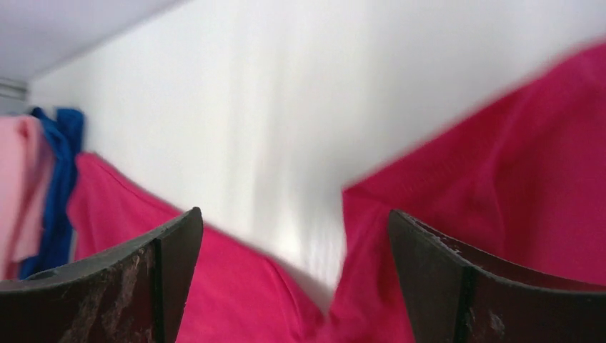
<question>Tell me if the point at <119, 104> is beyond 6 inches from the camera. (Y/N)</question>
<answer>Y</answer>
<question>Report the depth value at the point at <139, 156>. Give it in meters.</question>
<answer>0.303 meters</answer>
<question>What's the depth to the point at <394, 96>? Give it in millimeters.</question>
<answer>158 millimeters</answer>
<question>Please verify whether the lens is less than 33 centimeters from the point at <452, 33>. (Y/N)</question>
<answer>Y</answer>
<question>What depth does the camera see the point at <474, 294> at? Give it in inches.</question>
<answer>3.0 inches</answer>
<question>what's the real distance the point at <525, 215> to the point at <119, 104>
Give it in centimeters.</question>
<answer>37.1 centimeters</answer>
